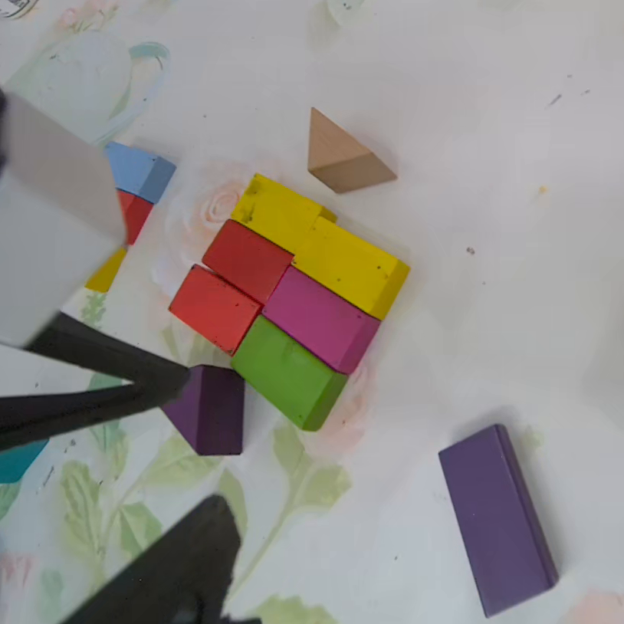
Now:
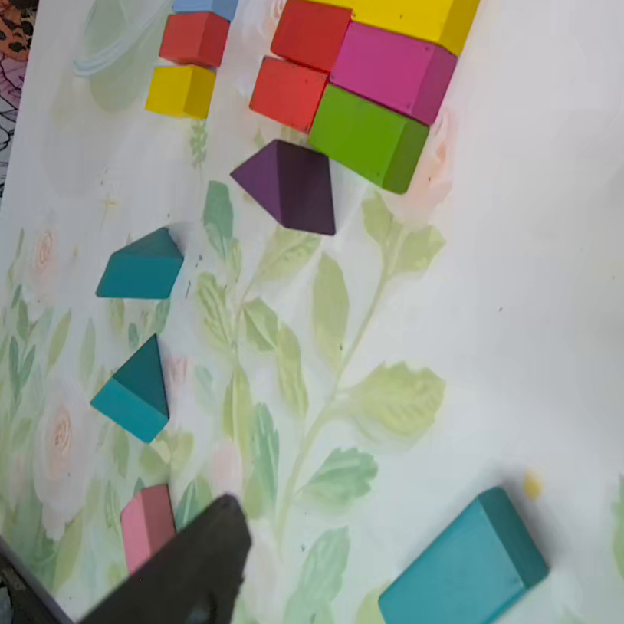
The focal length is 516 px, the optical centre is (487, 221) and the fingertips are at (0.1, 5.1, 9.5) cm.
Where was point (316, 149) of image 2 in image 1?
[235, 371]
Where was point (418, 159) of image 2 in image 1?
[334, 403]
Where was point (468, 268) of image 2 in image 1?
[371, 513]
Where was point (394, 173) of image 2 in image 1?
[314, 418]
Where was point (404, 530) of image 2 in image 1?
out of view
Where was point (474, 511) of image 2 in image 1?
out of view
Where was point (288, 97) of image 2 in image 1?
[215, 314]
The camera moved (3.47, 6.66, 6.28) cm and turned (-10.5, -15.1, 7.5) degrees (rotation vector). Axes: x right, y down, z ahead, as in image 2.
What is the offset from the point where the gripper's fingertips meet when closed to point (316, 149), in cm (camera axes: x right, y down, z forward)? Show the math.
In image 1: (235, 371)
Lens distortion: small, but non-square pixels can throw off triangulation
Estimated depth ~ 26.1 cm
Right of the camera ~ -8.7 cm
Down from the camera ~ -3.4 cm
From the fingertips = (right, down, depth) - fingertips = (-8.7, -3.4, 26.1) - (0.1, 5.1, 9.5) = (-8.8, -8.5, 16.6) cm
Between the fingers? no
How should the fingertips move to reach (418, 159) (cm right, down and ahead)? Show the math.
In image 1: (334, 403)
Lens distortion: small, but non-square pixels can throw off triangulation
Estimated depth ~ 22.9 cm
Right of the camera ~ -3.1 cm
Down from the camera ~ -2.6 cm
From the fingertips = (right, down, depth) - fingertips = (-3.1, -2.6, 22.9) - (0.1, 5.1, 9.5) = (-3.2, -7.7, 13.4) cm
Between the fingers? no
